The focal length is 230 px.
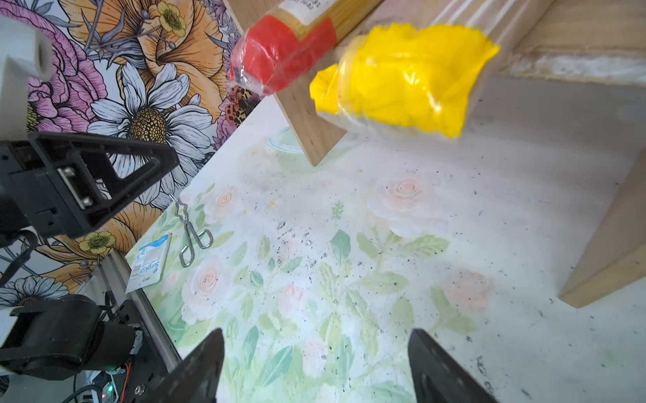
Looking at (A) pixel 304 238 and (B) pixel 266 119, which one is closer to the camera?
(A) pixel 304 238

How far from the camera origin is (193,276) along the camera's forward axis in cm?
42.7

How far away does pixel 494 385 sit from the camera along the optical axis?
206 millimetres

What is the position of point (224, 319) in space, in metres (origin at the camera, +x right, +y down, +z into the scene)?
(-0.144, 0.155, 0.354)

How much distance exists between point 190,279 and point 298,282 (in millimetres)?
231

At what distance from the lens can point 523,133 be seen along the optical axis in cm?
32.1

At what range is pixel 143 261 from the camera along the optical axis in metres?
0.502

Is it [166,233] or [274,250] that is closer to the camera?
[274,250]

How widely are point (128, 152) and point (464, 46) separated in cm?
21.8

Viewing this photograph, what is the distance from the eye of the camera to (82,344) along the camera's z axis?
289 millimetres

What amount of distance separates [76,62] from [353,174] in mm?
594

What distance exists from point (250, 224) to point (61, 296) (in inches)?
20.91

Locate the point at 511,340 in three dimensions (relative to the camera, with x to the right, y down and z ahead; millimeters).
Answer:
(188, 114, 217)

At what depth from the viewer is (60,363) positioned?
27.6 cm

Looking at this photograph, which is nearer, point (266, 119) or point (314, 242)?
point (314, 242)

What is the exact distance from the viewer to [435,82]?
0.247 ft

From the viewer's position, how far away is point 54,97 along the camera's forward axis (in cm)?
44.8

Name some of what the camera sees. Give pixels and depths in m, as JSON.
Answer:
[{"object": "white-and-blue sachet", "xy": [148, 262], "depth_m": 0.494}]
